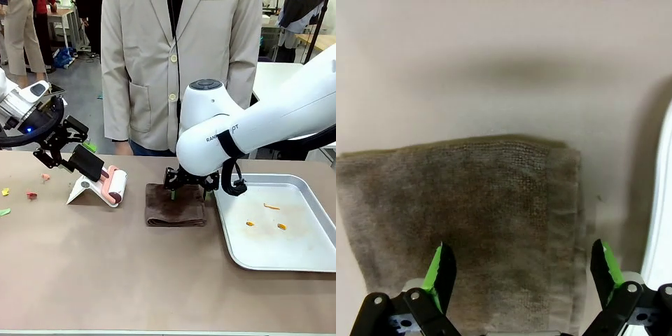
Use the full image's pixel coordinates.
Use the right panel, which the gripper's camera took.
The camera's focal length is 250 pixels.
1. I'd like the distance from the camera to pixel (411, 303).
around 8.8 cm
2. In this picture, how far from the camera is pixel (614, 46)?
around 12.5 cm
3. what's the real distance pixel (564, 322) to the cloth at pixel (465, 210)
around 10.7 cm
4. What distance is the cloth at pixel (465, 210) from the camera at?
around 14.2 cm
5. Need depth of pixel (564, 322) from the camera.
around 15.4 cm
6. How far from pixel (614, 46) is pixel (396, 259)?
around 19.1 cm
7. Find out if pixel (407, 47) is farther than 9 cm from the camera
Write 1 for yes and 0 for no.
1
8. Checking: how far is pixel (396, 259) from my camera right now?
around 15.6 cm
